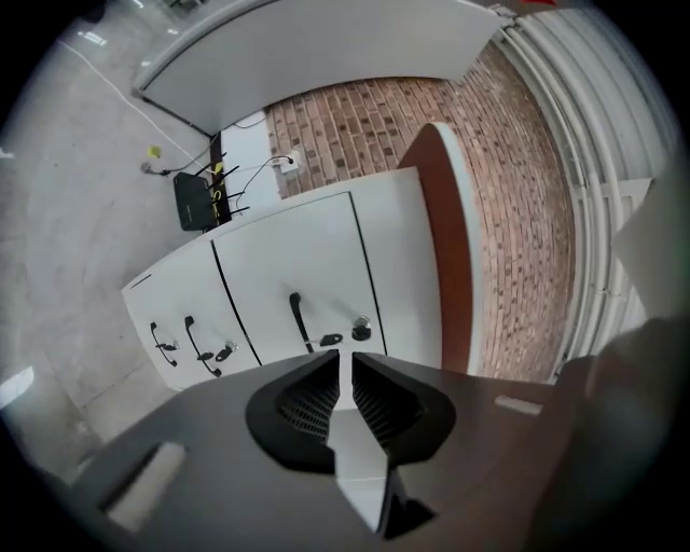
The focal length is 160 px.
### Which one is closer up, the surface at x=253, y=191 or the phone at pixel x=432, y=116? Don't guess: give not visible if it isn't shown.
not visible

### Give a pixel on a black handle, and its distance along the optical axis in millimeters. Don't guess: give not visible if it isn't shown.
x=297, y=322, 185 mm

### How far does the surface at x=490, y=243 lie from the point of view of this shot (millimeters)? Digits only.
712

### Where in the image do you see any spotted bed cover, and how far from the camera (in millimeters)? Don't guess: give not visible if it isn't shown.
not visible

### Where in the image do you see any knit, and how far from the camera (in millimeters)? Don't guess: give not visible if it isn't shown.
not visible

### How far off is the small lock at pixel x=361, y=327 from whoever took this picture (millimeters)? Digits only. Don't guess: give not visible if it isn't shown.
183

